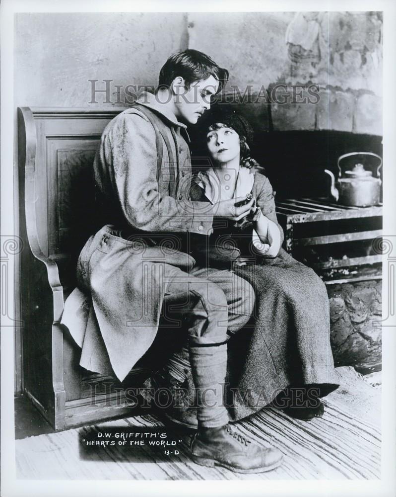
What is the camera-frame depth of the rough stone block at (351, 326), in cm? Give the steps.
Edge pixels: (356, 282), (362, 374)
Actual span parallel to the image plane ≈ 41.9 cm
Apparent span = √((362 - 356)² + (374 - 282)²) = 92 px
Focal length ≈ 610 px
Distance = focal length × actual span / apparent span = 610 × 41.9 / 92 = 277.8 cm
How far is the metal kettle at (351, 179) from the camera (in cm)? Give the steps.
Edge pixels: (324, 172), (380, 172)
Actual span parallel to the image plane ≈ 25.1 cm
Apparent span = 380 - 324 = 56 px
Distance = focal length × actual span / apparent span = 610 × 25.1 / 56 = 273.4 cm
